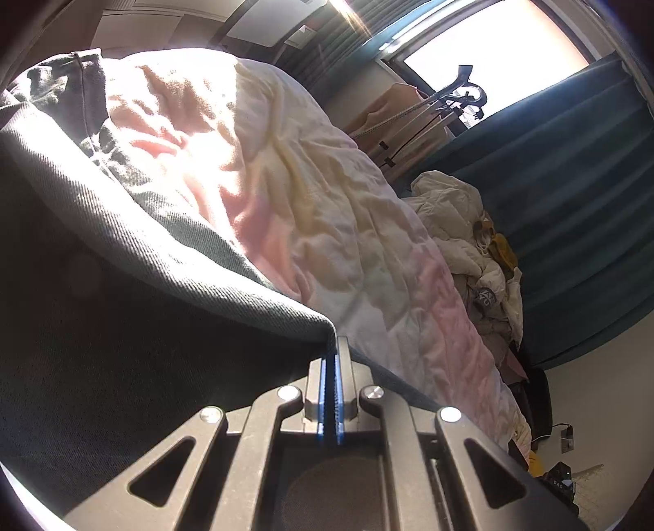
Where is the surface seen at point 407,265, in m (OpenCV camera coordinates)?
(0.111, -0.018, 0.331)

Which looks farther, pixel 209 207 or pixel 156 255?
pixel 209 207

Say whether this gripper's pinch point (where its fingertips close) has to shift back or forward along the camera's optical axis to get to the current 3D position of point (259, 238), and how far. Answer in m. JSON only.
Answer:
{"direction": "forward", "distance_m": 0.067}

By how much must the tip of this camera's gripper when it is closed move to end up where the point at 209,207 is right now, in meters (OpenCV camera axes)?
(-0.085, -0.087, 0.034)

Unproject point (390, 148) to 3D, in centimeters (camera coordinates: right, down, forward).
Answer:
(31.1, -62.3, 106.2)

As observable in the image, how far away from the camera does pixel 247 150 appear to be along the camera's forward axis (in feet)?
0.722

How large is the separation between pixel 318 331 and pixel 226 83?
12.18 inches

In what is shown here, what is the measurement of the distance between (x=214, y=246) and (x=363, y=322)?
168mm

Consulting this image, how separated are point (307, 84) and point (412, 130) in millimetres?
652

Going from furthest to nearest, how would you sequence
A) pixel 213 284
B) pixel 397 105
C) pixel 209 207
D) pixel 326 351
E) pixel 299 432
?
pixel 397 105 → pixel 209 207 → pixel 326 351 → pixel 213 284 → pixel 299 432

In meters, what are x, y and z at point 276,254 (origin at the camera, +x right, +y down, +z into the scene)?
(-0.041, -0.020, 0.203)

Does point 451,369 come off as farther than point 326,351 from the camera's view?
Yes

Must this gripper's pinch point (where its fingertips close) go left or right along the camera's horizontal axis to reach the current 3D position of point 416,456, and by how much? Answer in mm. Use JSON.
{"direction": "right", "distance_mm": 24}

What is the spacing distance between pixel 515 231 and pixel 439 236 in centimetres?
67.0

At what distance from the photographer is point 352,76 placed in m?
1.085

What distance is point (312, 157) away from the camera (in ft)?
0.924

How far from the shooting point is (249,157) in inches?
8.65

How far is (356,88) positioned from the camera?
3.619 feet

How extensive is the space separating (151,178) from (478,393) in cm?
54.2

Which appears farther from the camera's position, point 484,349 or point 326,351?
point 484,349

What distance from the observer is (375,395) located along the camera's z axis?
0.264 ft

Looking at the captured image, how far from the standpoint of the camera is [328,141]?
32.3 cm

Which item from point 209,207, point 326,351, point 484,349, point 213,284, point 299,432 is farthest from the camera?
point 484,349

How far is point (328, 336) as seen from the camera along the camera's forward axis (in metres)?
0.125

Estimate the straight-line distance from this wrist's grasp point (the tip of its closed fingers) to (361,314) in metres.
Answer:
0.124

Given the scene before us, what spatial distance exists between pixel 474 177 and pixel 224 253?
4.333 ft

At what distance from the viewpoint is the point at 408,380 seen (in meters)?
0.257
